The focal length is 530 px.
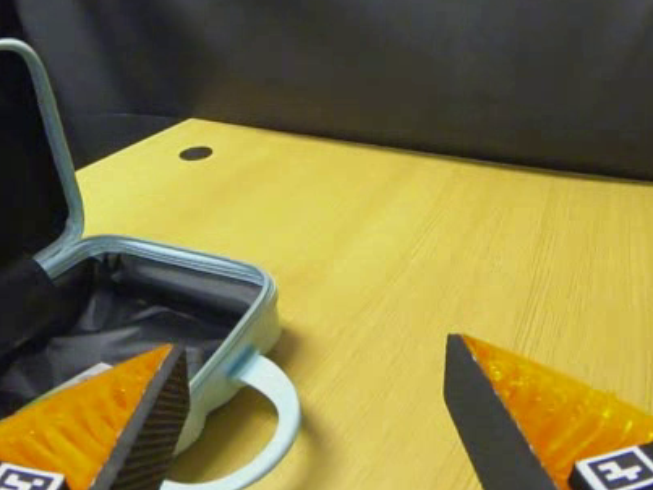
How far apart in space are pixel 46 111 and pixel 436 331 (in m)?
0.431

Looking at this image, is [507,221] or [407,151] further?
[407,151]

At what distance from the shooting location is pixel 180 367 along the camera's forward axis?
153 mm

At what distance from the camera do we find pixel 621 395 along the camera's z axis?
0.367 m

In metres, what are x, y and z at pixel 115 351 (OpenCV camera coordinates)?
(-0.184, 0.116, 0.432)

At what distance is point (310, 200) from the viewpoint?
26.26 inches

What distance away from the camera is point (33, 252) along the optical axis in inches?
17.82

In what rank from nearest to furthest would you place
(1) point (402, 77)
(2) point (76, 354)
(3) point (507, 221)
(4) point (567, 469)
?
(4) point (567, 469) < (2) point (76, 354) < (3) point (507, 221) < (1) point (402, 77)

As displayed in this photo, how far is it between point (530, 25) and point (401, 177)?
0.292m

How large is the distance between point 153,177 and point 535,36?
590 mm

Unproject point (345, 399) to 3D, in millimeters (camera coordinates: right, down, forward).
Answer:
(16, 144, 406)

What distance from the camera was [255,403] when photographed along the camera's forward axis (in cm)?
40.4

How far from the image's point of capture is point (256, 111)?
0.821 metres

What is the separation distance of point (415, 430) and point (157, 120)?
77.8 centimetres

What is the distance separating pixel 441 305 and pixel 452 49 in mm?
394

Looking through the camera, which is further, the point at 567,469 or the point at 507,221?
the point at 507,221

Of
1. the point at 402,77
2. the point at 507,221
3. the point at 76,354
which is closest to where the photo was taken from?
the point at 76,354

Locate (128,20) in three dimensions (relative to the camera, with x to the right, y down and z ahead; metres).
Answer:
(-0.353, -0.434, 0.784)

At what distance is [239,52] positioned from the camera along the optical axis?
2.489 ft

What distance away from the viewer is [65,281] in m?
0.475

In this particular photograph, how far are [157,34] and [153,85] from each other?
111 mm

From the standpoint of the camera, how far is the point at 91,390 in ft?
0.418

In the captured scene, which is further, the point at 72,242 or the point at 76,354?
the point at 72,242
